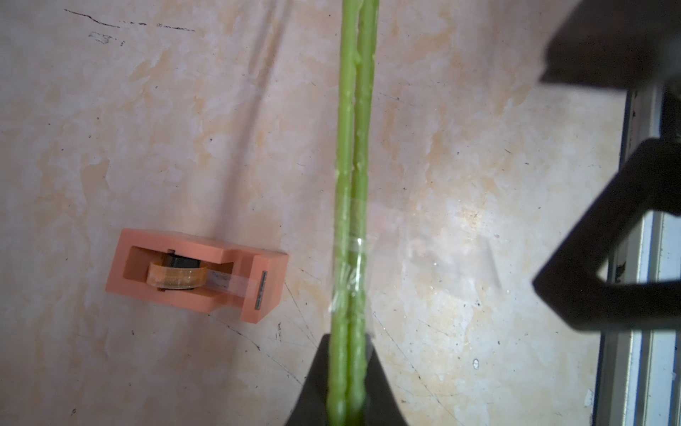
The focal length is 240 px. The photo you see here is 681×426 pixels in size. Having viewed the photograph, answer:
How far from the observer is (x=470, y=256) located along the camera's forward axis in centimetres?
22.6

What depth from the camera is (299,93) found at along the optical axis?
24.5 centimetres

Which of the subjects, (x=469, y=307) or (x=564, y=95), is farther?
(x=564, y=95)

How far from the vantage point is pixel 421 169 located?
0.236 metres

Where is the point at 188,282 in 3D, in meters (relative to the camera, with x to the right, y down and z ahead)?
(-0.111, 0.048, 0.169)

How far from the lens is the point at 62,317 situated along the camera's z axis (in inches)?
8.68

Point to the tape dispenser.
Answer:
[191, 272]

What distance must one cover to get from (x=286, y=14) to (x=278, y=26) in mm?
16

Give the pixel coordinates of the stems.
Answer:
(345,147)

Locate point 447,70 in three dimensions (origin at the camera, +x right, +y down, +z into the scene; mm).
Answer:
(107, -136, 248)

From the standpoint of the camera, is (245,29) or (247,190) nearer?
(247,190)

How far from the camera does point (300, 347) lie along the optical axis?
0.217 metres

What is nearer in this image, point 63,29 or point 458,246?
point 458,246

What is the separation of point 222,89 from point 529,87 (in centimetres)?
31.6

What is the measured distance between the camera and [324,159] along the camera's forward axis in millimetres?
237

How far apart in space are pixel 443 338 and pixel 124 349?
0.290m

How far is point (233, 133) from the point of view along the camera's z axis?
241mm

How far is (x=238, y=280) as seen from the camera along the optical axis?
188 millimetres

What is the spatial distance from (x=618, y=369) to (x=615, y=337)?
0.084 feet
